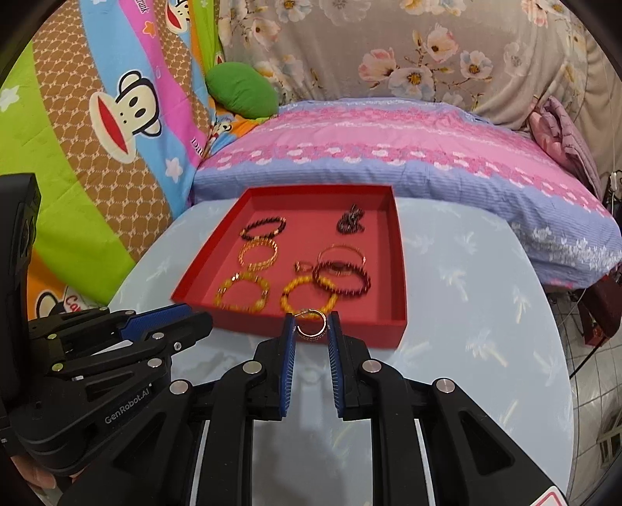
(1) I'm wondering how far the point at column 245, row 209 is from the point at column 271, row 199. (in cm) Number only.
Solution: 4.8
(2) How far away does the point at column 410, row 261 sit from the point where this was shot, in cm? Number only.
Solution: 29.1
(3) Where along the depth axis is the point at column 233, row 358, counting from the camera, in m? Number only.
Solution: 0.228
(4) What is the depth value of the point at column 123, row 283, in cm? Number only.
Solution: 33.3
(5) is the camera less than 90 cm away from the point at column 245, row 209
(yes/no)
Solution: yes
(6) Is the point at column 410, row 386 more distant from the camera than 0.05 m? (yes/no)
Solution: yes
